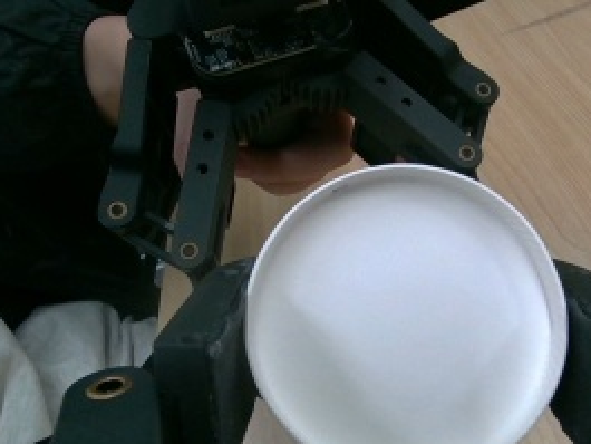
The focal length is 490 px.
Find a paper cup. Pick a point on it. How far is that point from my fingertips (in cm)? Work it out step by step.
Where the fingertips would meet: pixel (394, 295), depth ≈ 11.2 cm
Paper cup: pixel (407, 311), depth ≈ 8.1 cm
Ahead = object depth − fingertip depth = 8.1 − 11.2 = -3.1 cm
Right of the fingertips ≈ 0.0 cm
Down from the fingertips ≈ 0.1 cm
Total distance = √(ahead² + right² + down²) = √((-3.1)² + 0.0² + 0.1²) = 3.1 cm
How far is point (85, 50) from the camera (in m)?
0.23
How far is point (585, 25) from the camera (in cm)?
38.7
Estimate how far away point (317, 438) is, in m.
0.08
